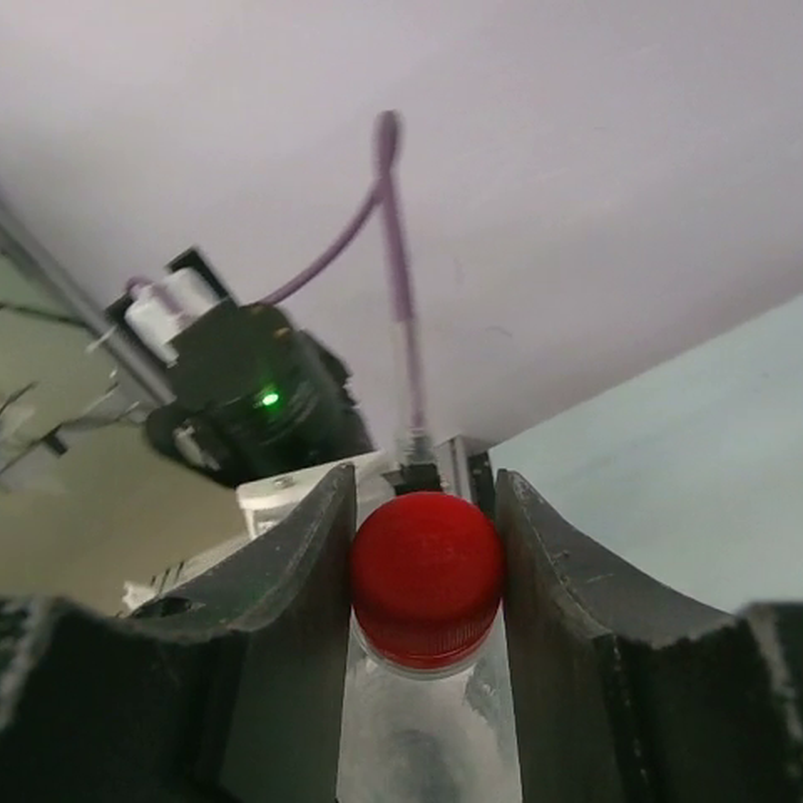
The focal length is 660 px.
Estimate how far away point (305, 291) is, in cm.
81.4
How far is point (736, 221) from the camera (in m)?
0.791
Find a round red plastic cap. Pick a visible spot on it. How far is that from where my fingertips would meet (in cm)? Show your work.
Where the fingertips would meet: at (428, 479), depth ≈ 14.9 cm
Round red plastic cap: at (429, 559), depth ≈ 12.5 cm
Ahead = object depth - fingertip depth = 12.5 - 14.9 = -2.4 cm
Right of the fingertips ≈ 0.0 cm
Down from the fingertips ≈ 1.3 cm
Total distance = sqrt(ahead^2 + right^2 + down^2) = sqrt((-2.4)^2 + 0.0^2 + 1.3^2) = 2.7 cm
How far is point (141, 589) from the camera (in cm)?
102.8
